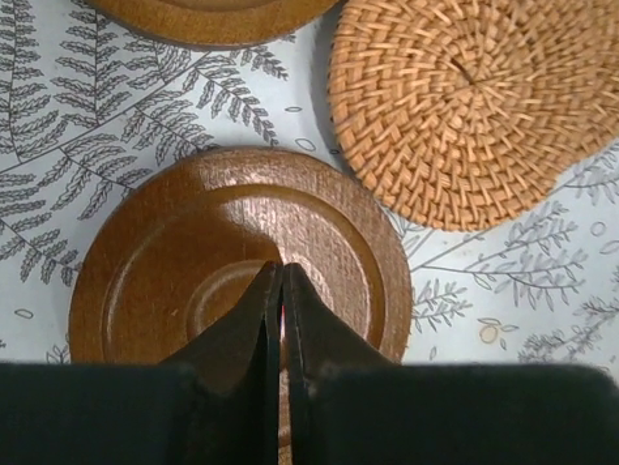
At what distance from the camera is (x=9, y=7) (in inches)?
5.20

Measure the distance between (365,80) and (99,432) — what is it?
5.37 inches

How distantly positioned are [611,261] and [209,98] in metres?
0.174

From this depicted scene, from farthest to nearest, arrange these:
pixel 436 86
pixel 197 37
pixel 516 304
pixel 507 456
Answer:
pixel 516 304 > pixel 436 86 > pixel 197 37 > pixel 507 456

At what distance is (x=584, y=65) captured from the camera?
17.3 centimetres

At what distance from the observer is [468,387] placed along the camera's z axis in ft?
0.114

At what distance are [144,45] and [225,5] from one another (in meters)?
0.027

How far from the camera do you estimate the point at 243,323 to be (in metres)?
0.098

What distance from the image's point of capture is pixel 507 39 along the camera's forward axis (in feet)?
0.534

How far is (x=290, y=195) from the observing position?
0.508 ft

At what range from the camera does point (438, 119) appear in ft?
0.534

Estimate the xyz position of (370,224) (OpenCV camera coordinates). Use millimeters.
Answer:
(19, -3, 164)

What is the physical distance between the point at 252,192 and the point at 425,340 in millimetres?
89

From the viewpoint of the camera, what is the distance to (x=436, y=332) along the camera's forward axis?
0.634 ft

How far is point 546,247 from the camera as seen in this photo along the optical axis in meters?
0.200

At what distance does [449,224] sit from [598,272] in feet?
0.277

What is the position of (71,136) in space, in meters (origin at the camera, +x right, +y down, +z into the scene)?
(-0.069, -0.028, 0.143)

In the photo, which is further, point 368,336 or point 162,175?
point 368,336

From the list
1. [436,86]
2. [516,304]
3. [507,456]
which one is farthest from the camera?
[516,304]

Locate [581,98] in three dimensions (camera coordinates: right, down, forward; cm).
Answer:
(9.4, -4.6, 17.5)

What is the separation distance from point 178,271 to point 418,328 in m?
0.092

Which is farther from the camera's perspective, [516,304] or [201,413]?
[516,304]

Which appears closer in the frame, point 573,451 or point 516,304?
point 573,451
